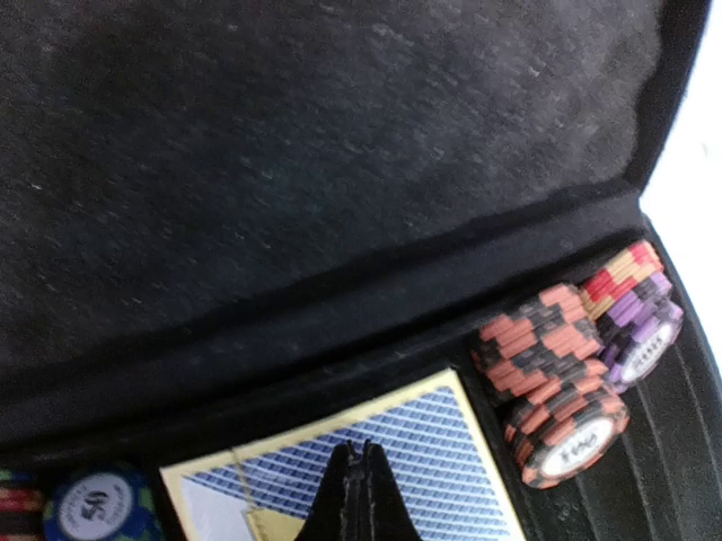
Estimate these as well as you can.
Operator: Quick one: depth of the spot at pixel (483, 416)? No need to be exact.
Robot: 10 cm.
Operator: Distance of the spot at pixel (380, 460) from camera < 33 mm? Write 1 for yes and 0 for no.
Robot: 0
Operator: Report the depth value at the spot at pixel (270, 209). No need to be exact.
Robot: 8 cm.
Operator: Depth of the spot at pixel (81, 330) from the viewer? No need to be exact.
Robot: 8 cm.
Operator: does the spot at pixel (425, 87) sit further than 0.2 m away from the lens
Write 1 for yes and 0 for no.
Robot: 0
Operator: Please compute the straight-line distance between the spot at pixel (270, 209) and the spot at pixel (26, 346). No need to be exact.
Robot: 8 cm.
